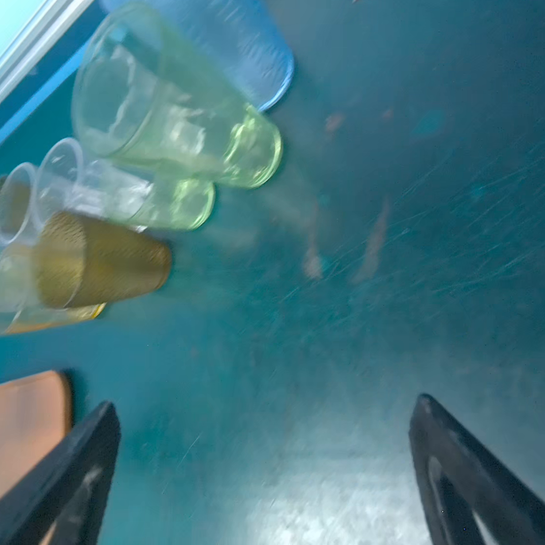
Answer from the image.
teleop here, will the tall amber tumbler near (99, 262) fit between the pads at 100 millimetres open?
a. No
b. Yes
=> b.
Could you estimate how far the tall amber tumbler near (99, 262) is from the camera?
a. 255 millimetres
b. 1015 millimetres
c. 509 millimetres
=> a.
